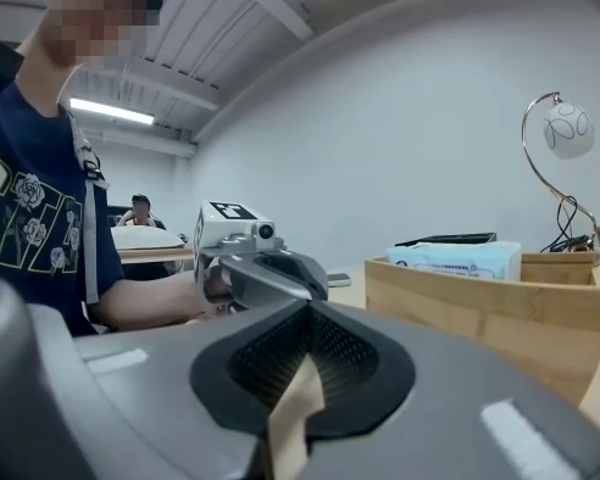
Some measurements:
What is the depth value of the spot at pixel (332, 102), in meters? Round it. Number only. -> 1.10
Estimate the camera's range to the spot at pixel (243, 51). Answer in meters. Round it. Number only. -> 1.38
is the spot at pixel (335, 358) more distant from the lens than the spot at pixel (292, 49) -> nope
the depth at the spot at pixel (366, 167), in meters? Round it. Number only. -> 1.03
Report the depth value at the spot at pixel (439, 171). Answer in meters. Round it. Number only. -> 0.78
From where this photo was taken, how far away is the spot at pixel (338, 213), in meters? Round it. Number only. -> 1.19
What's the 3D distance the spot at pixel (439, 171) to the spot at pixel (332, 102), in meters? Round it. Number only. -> 0.88
